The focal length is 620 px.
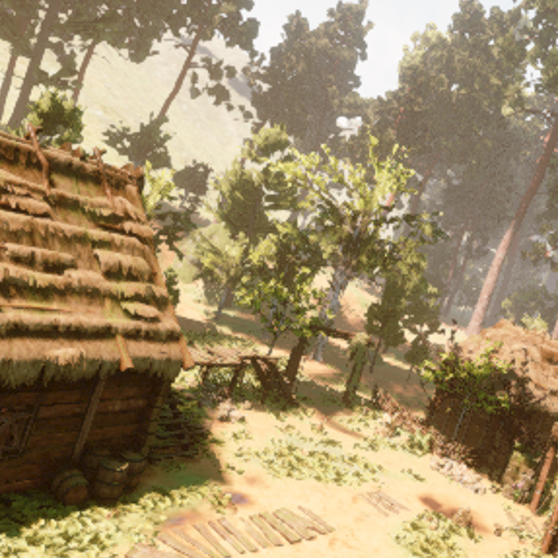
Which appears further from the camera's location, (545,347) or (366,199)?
(366,199)

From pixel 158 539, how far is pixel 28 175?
9495mm

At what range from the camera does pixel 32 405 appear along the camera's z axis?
15.8 meters

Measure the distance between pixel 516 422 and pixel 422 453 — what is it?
4.84 m

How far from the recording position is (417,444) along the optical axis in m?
28.0

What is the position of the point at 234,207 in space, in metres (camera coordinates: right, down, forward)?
(-2.85, -5.44, 48.21)

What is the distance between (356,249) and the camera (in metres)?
38.4

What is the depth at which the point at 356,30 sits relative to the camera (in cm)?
7220

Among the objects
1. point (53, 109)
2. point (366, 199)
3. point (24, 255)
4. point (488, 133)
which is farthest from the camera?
point (488, 133)

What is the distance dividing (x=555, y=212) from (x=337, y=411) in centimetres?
4628

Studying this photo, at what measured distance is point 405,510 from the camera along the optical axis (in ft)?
66.1

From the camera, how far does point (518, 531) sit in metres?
21.0

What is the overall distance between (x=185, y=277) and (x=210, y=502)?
110ft

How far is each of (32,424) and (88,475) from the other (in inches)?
82.7

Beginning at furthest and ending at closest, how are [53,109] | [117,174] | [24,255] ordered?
[53,109] > [117,174] > [24,255]

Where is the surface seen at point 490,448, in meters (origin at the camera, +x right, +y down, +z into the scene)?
(9.76, 7.75, 27.28)

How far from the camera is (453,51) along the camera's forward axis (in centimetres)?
7165

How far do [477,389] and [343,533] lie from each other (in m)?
12.0

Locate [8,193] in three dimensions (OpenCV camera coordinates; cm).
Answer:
(-619, -209, 1665)

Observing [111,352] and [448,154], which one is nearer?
[111,352]

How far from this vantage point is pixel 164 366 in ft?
58.6

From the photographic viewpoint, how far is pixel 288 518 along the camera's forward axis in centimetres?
1799

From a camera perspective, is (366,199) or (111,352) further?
(366,199)
